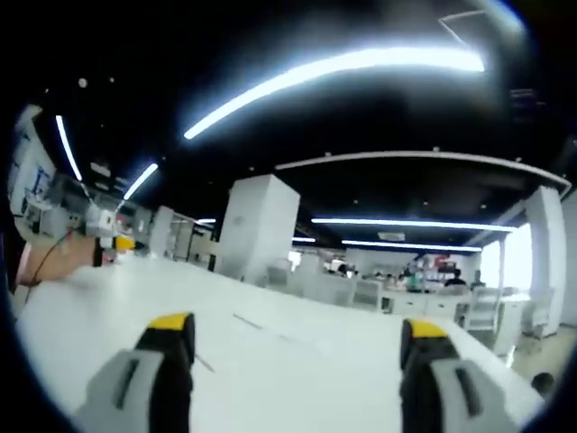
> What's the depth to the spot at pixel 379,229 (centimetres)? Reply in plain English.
Measured from the camera, the spot at pixel 379,229 is 475.2cm away.
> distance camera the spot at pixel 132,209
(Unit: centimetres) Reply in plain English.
From the lens, the spot at pixel 132,209 is about 442.8cm away.
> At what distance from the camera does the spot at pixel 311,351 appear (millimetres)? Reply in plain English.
In this image, the depth of the spot at pixel 311,351 is roughly 324mm.
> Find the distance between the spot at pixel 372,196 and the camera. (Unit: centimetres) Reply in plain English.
The spot at pixel 372,196 sits 370.8cm from the camera.
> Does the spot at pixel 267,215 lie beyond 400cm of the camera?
no
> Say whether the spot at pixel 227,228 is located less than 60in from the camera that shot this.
no
